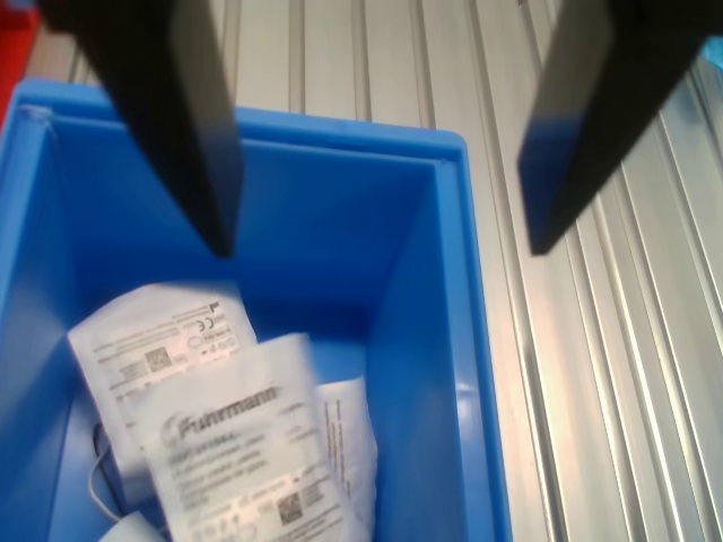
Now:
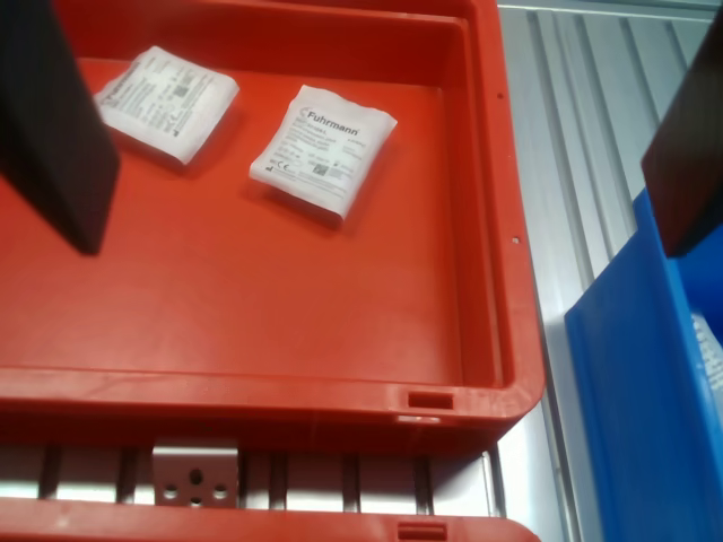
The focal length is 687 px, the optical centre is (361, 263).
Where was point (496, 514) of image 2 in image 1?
out of view
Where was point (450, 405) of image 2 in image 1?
out of view
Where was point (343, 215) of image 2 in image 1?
out of view
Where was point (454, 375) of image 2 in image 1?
out of view
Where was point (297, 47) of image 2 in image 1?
out of view
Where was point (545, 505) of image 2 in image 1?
out of view
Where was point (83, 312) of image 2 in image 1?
out of view
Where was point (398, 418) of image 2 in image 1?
out of view
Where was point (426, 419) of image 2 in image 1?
out of view
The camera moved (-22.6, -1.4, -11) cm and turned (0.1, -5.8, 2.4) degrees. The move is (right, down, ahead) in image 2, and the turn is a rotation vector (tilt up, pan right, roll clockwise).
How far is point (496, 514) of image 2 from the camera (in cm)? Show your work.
In image 1: out of view, so can't triangulate
Depth ≈ 38.2 cm
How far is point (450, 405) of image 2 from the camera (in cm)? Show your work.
In image 1: out of view, so can't triangulate
Depth ≈ 32.4 cm
